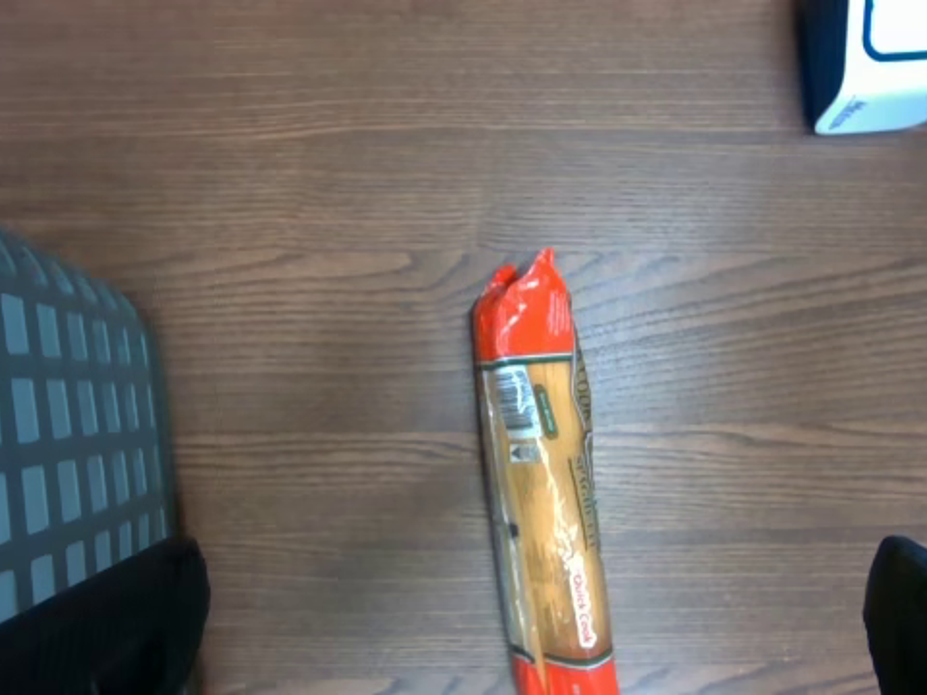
The approach-axis offset between the TCP and the white barcode scanner seen at 891,49 is 14.5 inches.
Measured sideways from the fingers, the position of the white barcode scanner seen at 891,49 is 9.1 inches to the right.
On the wrist cam picture, the white barcode scanner seen at 891,49 is away from where the fingers aim, vertically, by 2.8 inches up.
